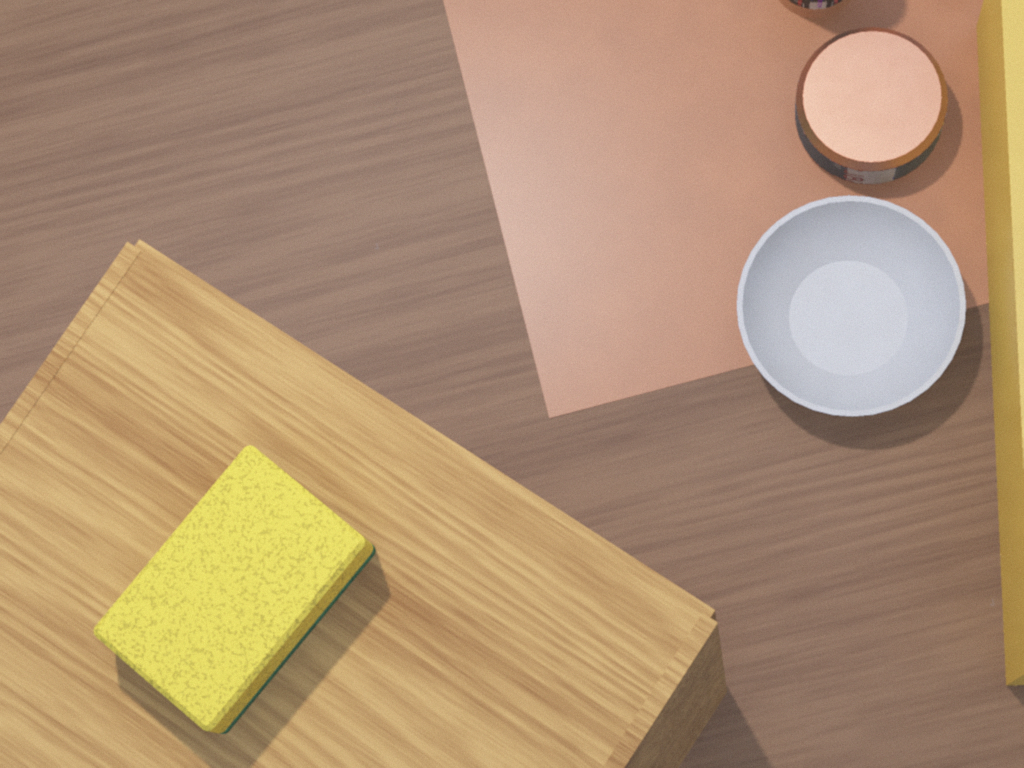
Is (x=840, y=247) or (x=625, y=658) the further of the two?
(x=840, y=247)

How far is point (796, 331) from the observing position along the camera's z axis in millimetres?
1279

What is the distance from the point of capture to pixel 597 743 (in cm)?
85.3

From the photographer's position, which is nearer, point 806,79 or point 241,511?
point 241,511

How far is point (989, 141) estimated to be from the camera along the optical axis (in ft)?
4.12

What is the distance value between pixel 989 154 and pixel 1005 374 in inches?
5.25

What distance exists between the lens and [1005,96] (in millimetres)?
1177

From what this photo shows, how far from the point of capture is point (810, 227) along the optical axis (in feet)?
4.17

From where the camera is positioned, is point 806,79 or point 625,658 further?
point 806,79

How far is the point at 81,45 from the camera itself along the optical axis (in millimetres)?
1364

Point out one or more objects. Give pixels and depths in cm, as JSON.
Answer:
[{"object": "bowl", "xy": [851, 305], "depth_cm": 127.9}, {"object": "sponge", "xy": [234, 591], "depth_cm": 84.9}]

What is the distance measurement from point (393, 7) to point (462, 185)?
0.12 meters

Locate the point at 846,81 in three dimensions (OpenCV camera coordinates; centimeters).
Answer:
(18.9, -17.1, 127.3)

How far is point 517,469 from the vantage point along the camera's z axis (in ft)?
4.21

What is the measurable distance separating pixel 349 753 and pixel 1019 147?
0.52m

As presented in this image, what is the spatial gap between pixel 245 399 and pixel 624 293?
443mm

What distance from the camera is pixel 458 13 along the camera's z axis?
1343 mm

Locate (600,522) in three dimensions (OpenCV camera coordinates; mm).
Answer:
(50, 78, 1274)
